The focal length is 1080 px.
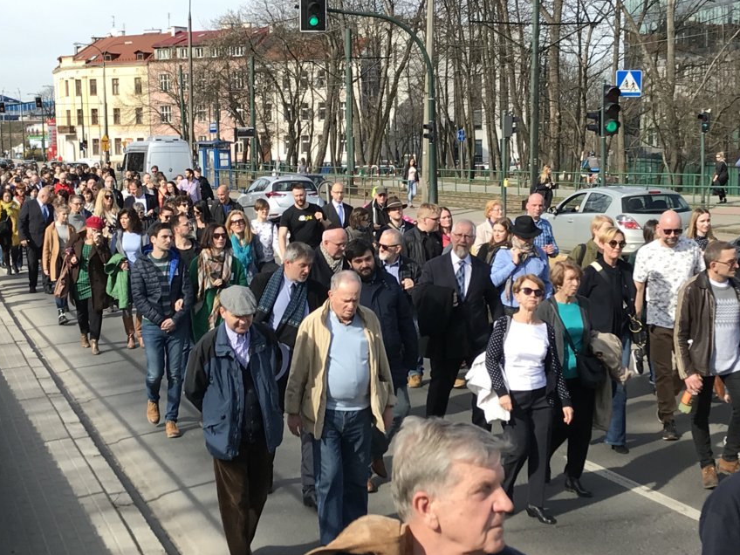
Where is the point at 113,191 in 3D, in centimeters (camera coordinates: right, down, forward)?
(-444, -148, 1858)

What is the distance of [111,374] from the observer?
1150cm

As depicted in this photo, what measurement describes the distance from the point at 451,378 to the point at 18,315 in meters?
9.35

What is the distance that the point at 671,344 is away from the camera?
864cm

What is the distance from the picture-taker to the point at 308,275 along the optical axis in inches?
290

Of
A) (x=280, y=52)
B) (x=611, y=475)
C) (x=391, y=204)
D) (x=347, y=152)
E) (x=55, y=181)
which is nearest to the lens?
(x=611, y=475)

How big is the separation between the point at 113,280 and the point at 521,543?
21.4 ft

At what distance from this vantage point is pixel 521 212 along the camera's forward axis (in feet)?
114

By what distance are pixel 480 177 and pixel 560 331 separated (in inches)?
1583

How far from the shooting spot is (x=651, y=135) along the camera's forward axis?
50.7 m

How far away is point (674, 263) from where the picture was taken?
8.65m

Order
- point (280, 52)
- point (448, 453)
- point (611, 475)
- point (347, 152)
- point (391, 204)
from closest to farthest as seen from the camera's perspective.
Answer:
point (448, 453), point (611, 475), point (391, 204), point (347, 152), point (280, 52)

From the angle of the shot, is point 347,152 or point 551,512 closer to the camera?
point 551,512

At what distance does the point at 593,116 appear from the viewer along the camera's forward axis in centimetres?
2022

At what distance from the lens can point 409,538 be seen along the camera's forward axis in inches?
98.5

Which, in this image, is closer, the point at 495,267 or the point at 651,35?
the point at 495,267

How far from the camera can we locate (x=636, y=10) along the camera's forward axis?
51.2 meters

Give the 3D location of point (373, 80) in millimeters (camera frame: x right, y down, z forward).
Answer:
(289, -14479, 79187)

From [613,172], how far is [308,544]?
1317 inches

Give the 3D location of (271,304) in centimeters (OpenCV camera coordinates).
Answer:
(-67, 19, 733)

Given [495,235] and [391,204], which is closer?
[495,235]

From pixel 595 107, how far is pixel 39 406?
188 ft

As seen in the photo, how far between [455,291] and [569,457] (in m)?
1.73
